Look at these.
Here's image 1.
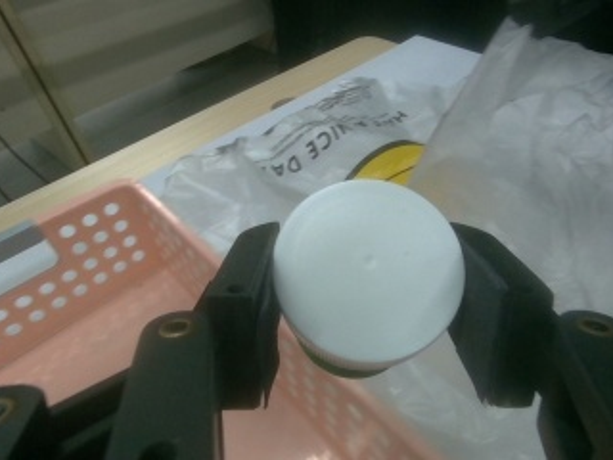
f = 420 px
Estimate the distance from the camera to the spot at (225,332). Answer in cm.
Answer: 7.0 cm
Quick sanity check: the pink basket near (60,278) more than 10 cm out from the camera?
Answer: yes
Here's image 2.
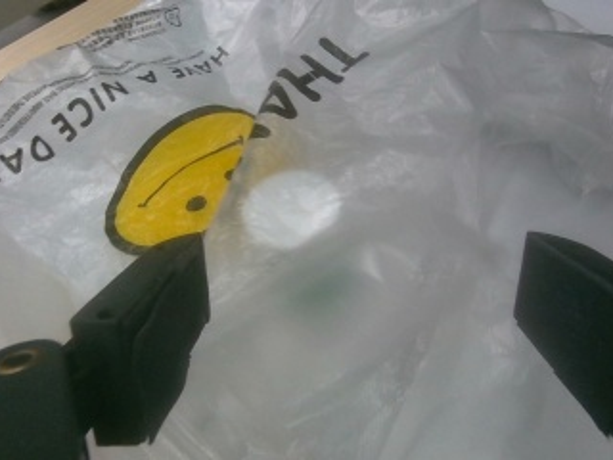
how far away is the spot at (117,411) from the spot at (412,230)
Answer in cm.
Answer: 17.3 cm
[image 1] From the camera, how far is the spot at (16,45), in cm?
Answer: 121.1 cm
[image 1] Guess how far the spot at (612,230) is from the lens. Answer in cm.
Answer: 32.4 cm
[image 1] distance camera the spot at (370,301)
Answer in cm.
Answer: 7.0 cm
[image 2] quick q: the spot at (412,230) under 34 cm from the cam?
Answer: yes
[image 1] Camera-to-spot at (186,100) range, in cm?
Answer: 183.5 cm
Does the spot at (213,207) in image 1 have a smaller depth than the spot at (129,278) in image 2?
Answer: no
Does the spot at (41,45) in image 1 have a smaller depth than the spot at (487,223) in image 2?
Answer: no
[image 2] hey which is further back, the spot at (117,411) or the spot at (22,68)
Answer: the spot at (22,68)
